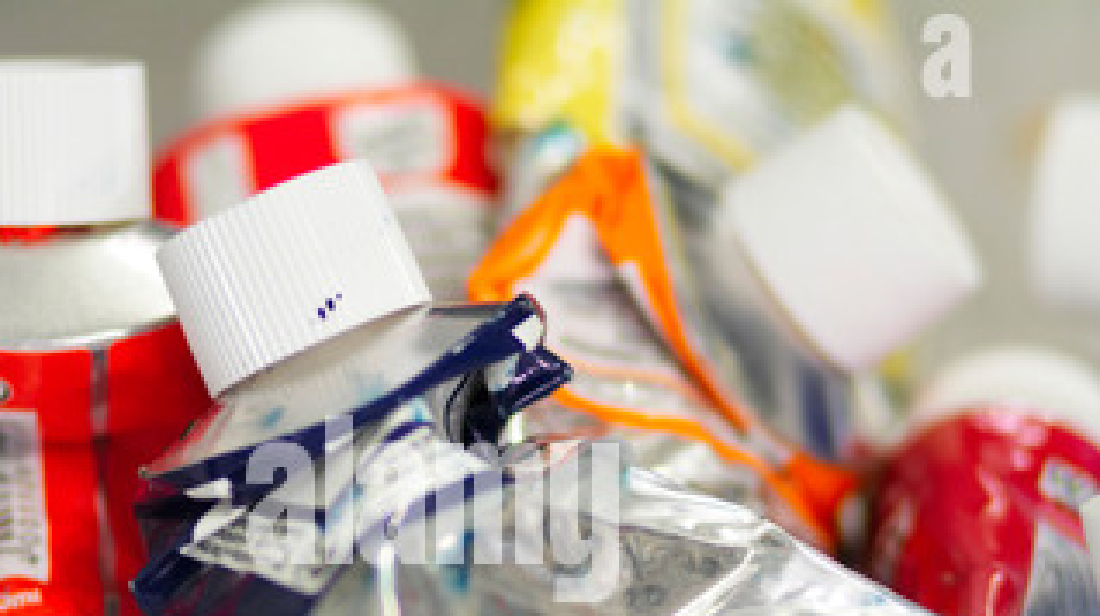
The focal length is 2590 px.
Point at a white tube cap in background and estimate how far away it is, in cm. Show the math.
Location: (852, 240)
Opposite edges: (783, 147), (925, 330)
Size in the image = √((925 − 783)² + (330 − 147)²) = 232 px
True size ≈ 3.3 cm
Distance = focal length × true size / size in the image = 2590 × 3.3 / 232 = 36.8 cm
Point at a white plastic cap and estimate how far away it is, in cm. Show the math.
Location: (288, 271)
Opposite edges: (181, 320), (396, 223)
Size in the image = √((396 − 181)² + (320 − 223)²) = 236 px
True size ≈ 2.8 cm
Distance = focal length × true size / size in the image = 2590 × 2.8 / 236 = 30.7 cm
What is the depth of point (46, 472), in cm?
33.0
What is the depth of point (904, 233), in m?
0.359
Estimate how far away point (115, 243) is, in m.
0.334
